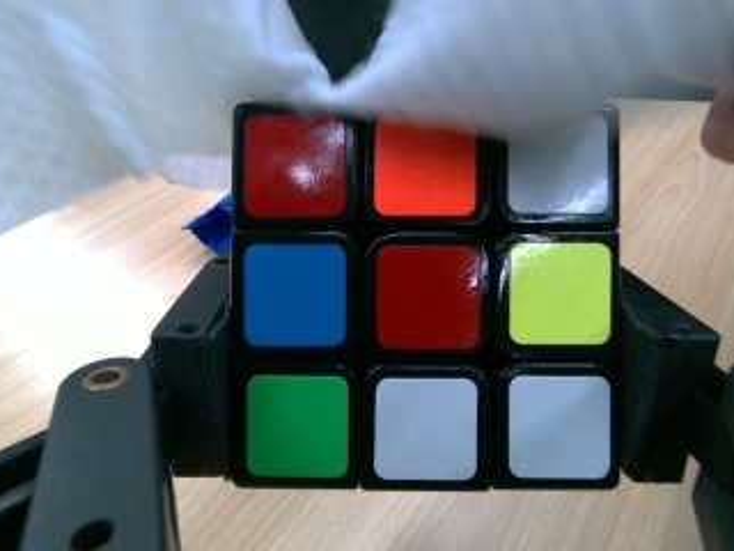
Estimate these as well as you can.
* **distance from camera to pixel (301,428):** 3.2 inches.
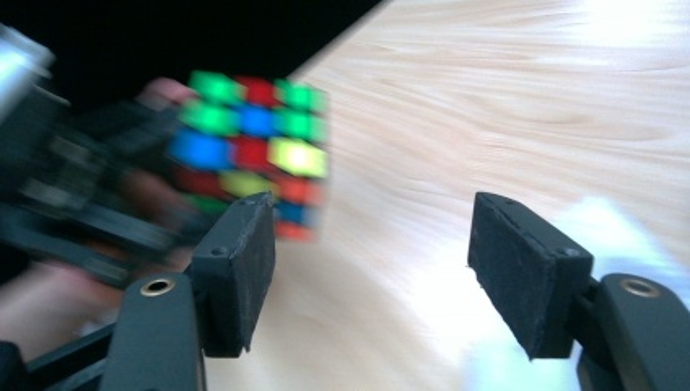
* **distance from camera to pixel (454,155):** 10.5 inches.
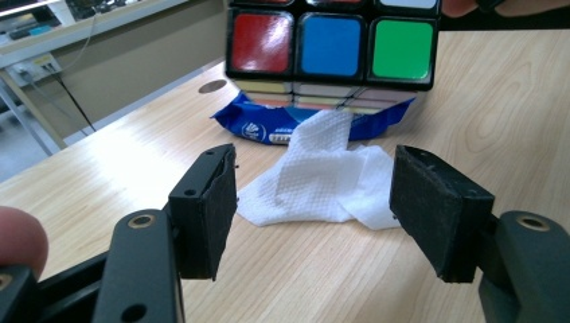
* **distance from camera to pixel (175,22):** 59.5 inches.
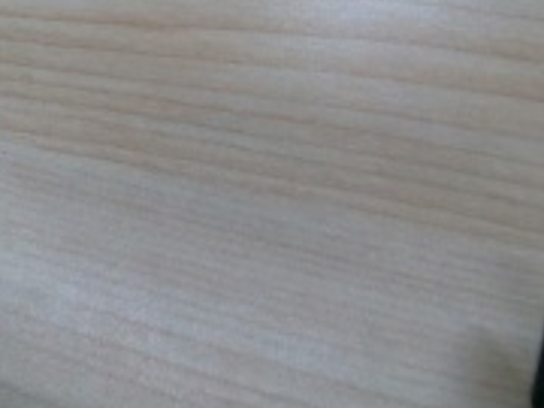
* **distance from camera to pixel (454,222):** 4.5 inches.
